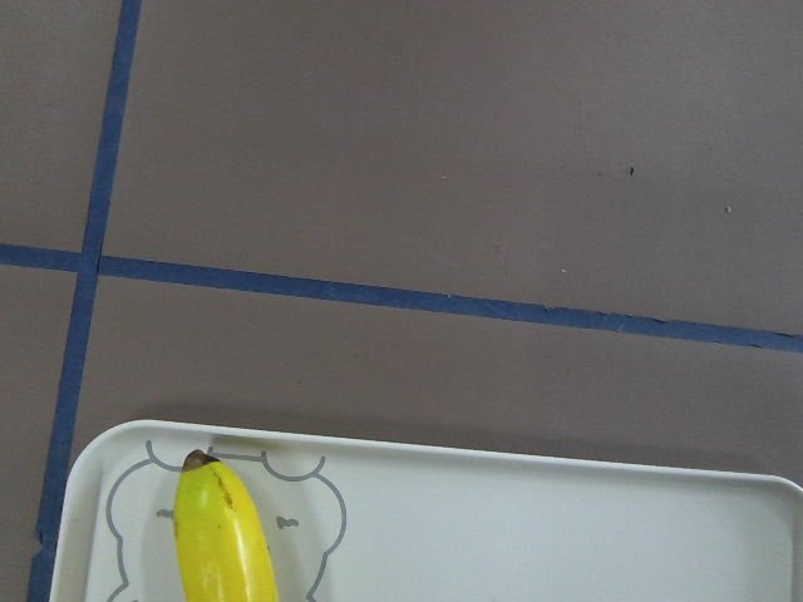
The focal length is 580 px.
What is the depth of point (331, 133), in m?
0.31
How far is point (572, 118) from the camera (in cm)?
32.5
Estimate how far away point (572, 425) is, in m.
0.31
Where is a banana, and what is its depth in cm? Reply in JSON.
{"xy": [223, 557], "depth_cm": 25.0}
